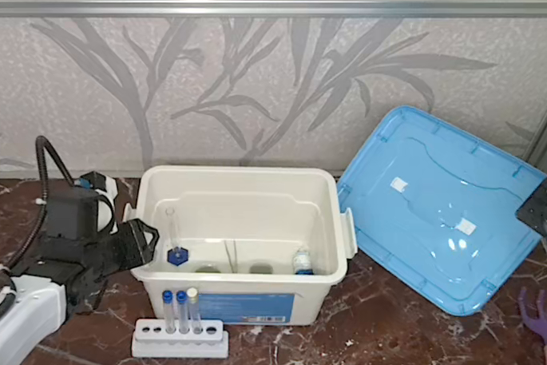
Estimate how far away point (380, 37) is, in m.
1.050
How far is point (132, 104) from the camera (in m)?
1.157
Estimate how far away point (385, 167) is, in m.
1.032
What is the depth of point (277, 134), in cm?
122.1
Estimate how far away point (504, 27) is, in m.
1.034
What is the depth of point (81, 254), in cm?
71.7
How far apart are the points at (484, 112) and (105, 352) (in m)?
0.872
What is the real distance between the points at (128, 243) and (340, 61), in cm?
54.9
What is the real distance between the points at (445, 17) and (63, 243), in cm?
76.6
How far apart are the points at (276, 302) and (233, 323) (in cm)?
10.4
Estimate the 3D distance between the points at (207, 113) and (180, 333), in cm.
45.7
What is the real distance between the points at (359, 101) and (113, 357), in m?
0.674
